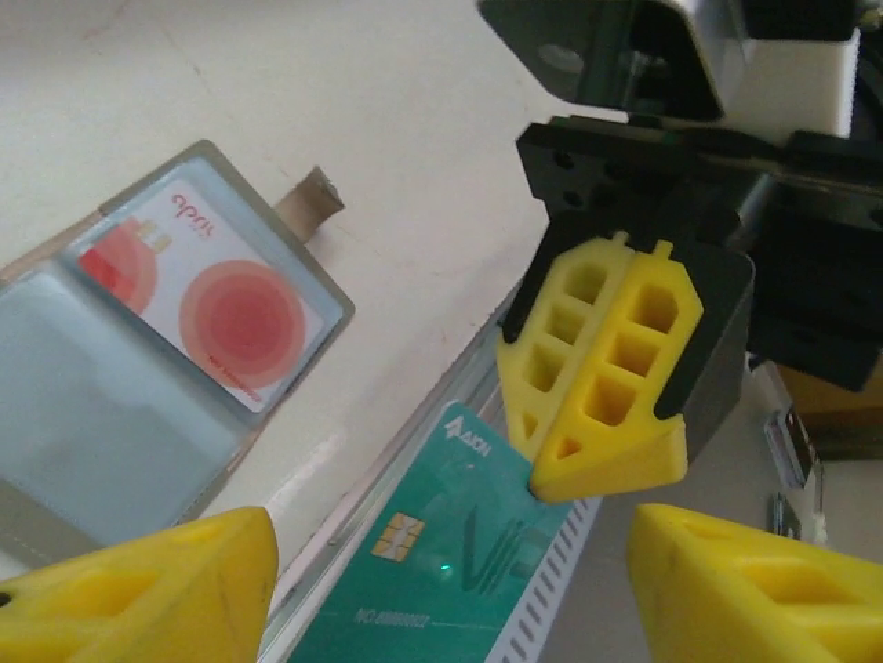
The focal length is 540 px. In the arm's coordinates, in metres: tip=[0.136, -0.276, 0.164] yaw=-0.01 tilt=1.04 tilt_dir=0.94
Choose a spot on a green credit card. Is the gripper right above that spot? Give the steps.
Green credit card: pixel (442, 553)
Going straight down, the gripper lands at: (408, 532)
Error right in the picture ≈ 0.012 m
Error up in the picture ≈ -0.004 m
Picture right, in the arm's axes = (cos(yaw), sin(yaw)) = (cos(-0.01), sin(-0.01)) = (1.000, -0.010)
Picture up, in the arm's axes = (-sin(yaw), cos(yaw)) = (0.010, 1.000)
Move = error right × picture right + error up × picture up = 0.012 × (1.000, -0.010) + (-0.004) × (0.010, 1.000) = (0.012, -0.004) m
New position = tip + move = (0.136, -0.276) + (0.012, -0.004) = (0.148, -0.280) m
Distance to move = √(0.012² + (-0.004)²) = 0.013 m
Lined up (within 0.02 m)? 0.013 < 0.02, so yes
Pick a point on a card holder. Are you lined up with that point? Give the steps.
Card holder: pixel (97, 427)
Going straight down, the gripper lands at: (408, 532)
Error right in the picture ≈ -0.028 m
Error up in the picture ≈ 0.033 m
Picture right, in the arm's axes = (cos(yaw), sin(yaw)) = (cos(-0.01), sin(-0.01)) = (1.000, -0.010)
Picture up, in the arm's axes = (-sin(yaw), cos(yaw)) = (0.010, 1.000)
Move = error right × picture right + error up × picture up = -0.028 × (1.000, -0.010) + 0.033 × (0.010, 1.000) = (-0.028, 0.033) m
New position = tip + move = (0.136, -0.276) + (-0.028, 0.033) = (0.108, -0.243) m
Distance to move = √((-0.028)² + 0.033²) = 0.043 m
Lined up (within 0.02 m)? 0.043 ≥ 0.02, so no
